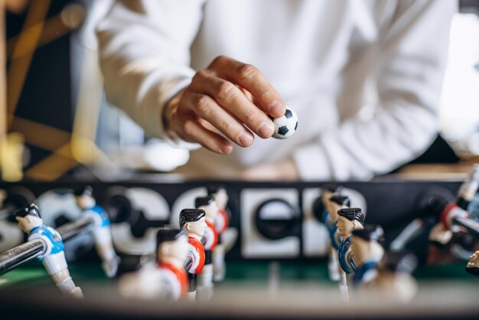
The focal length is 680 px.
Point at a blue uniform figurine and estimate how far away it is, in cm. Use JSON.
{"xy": [330, 223], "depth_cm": 76.2}
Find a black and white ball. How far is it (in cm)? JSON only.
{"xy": [285, 124], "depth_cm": 71.8}
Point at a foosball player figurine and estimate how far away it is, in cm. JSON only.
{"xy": [208, 246], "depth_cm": 69.5}
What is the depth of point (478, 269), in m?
0.607
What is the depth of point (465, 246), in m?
0.849
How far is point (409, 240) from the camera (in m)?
0.885
